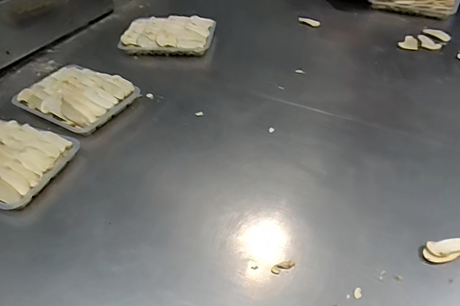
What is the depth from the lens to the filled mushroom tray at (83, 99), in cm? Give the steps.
Edge pixels: (12, 102), (140, 92)
True size across the view ≈ 21.9 cm
Size in pixels = √((140 − 12)² + (102 − 92)²) = 128 px
Focal length ≈ 350 px
Distance from the camera = focal length × true size ÷ size in pixels = 350 × 21.9 ÷ 128 = 59.9 cm
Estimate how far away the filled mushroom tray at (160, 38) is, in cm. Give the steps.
Edge pixels: (121, 35), (213, 37)
True size across the view ≈ 19.2 cm
Size in pixels = √((213 − 121)² + (37 − 35)²) = 92 px
Distance from the camera = focal length × true size ÷ size in pixels = 350 × 19.2 ÷ 92 = 73.0 cm
